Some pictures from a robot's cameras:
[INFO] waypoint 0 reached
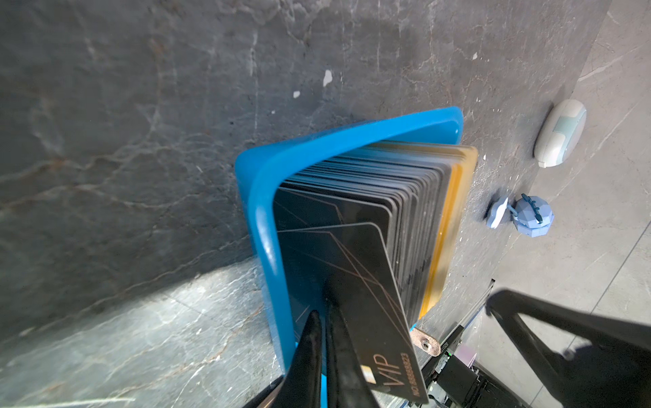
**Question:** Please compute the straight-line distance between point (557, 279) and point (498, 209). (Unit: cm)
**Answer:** 42.7 cm

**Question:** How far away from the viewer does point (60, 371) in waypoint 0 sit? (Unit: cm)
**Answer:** 7.2 cm

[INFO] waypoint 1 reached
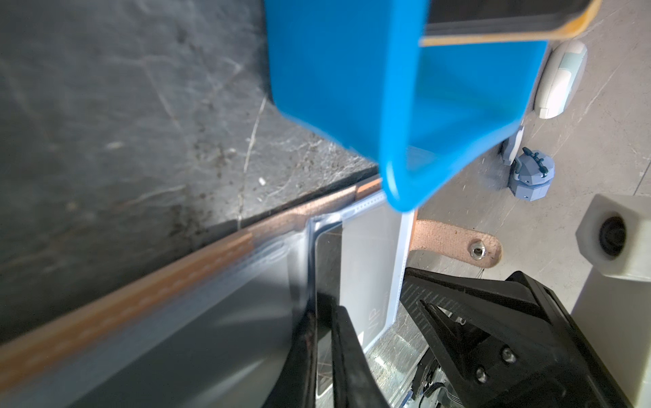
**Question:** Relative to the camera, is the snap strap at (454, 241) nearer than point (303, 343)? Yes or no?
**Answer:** No

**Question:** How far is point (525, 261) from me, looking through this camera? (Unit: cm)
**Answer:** 55.5 cm

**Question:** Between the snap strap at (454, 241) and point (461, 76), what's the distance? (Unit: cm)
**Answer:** 9.2 cm

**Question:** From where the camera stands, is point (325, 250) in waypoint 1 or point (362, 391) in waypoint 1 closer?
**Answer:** Point (362, 391) in waypoint 1

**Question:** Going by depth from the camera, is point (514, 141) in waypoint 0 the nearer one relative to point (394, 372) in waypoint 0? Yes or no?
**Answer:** No

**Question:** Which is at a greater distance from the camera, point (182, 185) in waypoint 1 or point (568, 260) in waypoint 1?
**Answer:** Point (568, 260) in waypoint 1

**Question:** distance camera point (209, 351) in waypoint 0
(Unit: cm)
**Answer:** 10.5 cm

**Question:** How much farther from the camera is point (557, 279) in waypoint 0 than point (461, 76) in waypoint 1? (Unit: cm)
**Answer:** 45.8 cm

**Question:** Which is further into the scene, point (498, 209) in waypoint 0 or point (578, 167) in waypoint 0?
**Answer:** Point (578, 167) in waypoint 0

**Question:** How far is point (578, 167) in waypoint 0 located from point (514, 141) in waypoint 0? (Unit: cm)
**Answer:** 36.2 cm

